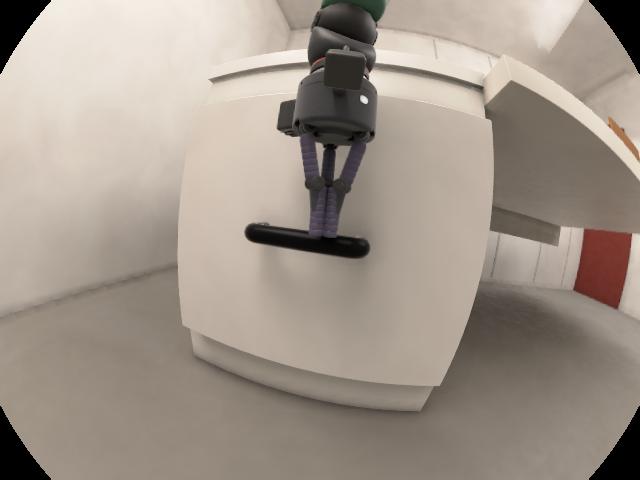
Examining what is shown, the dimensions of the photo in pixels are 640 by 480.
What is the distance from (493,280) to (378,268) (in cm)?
207.9

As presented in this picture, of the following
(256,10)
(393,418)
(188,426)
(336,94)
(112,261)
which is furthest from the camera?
(256,10)

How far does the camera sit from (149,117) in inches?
27.38

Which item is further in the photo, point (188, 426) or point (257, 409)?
point (257, 409)

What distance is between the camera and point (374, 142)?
0.269 m

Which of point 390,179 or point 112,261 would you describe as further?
point 112,261

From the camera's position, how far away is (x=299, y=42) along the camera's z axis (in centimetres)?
171.6

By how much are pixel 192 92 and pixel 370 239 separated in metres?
1.330

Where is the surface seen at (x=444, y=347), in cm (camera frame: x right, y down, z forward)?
(19.6, 16.9, 27.4)

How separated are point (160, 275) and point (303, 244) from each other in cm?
106.7

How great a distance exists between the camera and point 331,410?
14.03 inches

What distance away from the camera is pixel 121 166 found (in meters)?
0.629

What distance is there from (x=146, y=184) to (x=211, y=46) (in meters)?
0.978

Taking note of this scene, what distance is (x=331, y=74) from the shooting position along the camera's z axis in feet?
0.331

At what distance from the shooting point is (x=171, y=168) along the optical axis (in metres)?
0.939

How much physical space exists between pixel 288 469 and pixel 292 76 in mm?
690

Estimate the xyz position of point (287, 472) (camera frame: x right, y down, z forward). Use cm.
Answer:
(-5.1, 36.7, 19.7)

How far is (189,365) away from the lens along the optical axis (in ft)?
1.323

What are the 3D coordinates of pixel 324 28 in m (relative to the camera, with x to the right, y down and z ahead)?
(0.005, -0.227, 0.154)

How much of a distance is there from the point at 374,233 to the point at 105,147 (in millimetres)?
1053

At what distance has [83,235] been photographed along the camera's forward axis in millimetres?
492

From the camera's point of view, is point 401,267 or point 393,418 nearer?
point 401,267

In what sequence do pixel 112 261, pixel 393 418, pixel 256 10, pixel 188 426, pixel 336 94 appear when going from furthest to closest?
pixel 256 10
pixel 112 261
pixel 393 418
pixel 188 426
pixel 336 94
